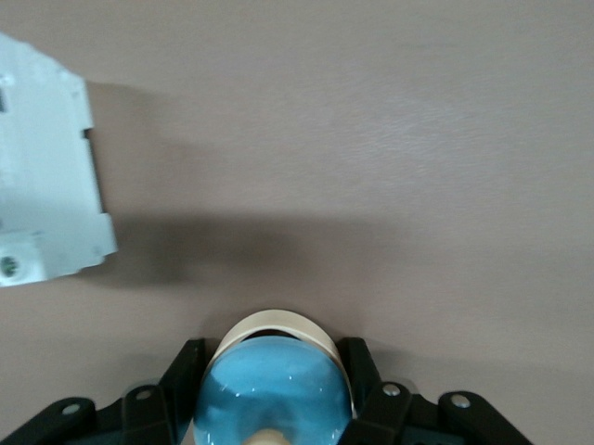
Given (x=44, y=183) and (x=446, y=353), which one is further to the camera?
(x=446, y=353)

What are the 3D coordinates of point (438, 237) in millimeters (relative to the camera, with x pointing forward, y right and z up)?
(144, 56, -6)

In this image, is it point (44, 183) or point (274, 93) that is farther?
point (274, 93)

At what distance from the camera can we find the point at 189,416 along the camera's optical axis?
0.428 ft

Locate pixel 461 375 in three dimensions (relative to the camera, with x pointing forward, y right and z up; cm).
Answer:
(15.0, 6.8, -6.4)

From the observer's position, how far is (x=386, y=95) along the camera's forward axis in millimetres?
140

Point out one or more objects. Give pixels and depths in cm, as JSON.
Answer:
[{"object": "blue bell", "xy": [274, 394], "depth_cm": 12.1}]

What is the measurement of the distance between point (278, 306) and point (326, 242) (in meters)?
0.03

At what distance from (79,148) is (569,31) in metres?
0.19

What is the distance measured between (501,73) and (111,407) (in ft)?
0.60

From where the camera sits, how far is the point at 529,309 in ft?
0.48

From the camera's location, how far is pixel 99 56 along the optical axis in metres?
0.14

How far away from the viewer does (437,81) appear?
0.454 ft

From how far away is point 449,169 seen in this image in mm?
141

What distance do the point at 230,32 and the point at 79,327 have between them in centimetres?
13.9

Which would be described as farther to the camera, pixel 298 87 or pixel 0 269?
pixel 298 87

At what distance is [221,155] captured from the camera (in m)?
0.14

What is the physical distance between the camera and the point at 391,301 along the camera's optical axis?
0.15 m
